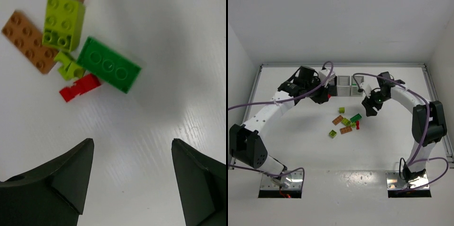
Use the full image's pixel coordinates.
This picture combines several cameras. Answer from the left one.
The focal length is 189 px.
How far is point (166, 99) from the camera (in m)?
0.209
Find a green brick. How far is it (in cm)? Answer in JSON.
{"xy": [109, 70], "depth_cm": 19.9}
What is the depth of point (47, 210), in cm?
7.2
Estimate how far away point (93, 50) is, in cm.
19.5
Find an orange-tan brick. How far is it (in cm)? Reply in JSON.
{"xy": [26, 41], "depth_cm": 20.2}
